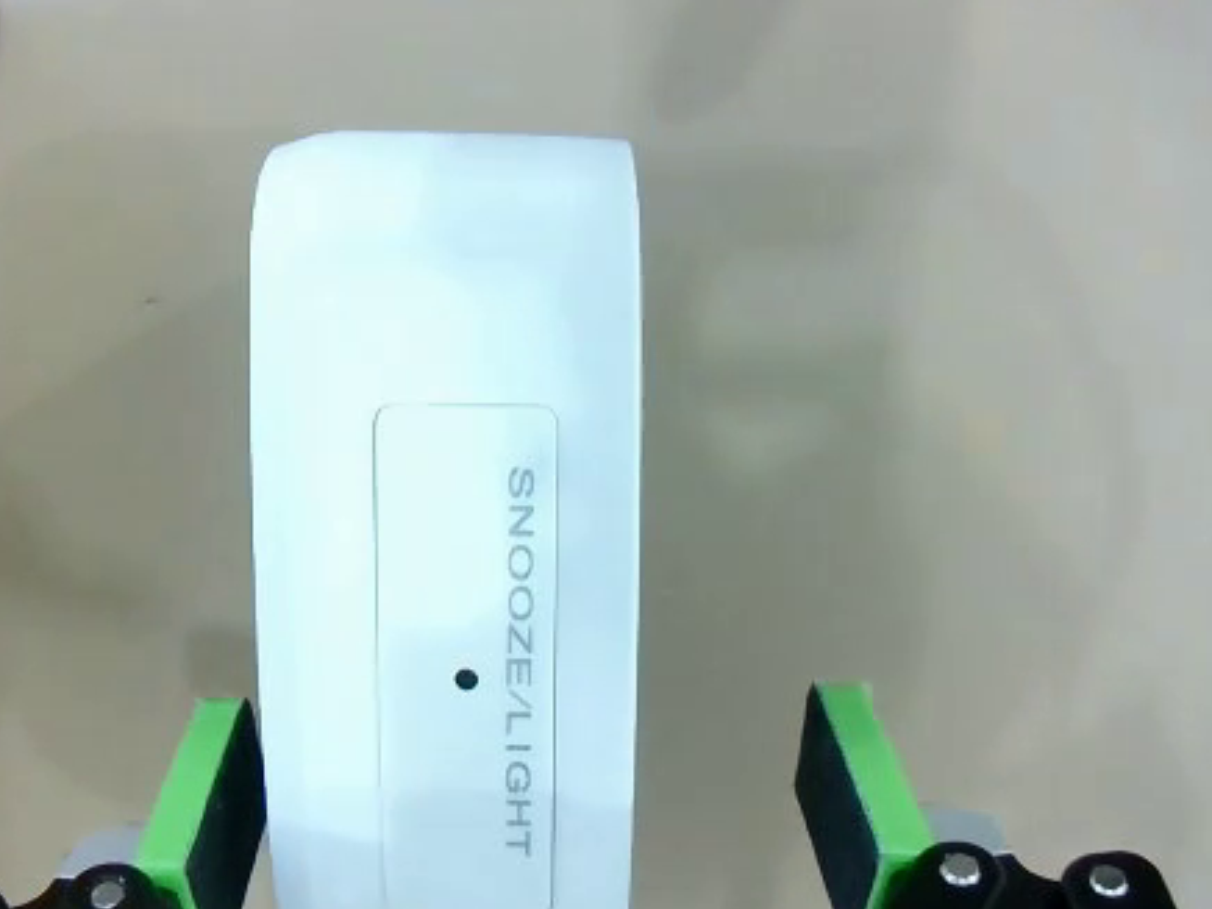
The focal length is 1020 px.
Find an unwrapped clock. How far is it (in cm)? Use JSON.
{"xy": [446, 576], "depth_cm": 11.6}
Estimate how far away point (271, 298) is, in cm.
11.7
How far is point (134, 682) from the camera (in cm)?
19.6
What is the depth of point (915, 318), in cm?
18.2
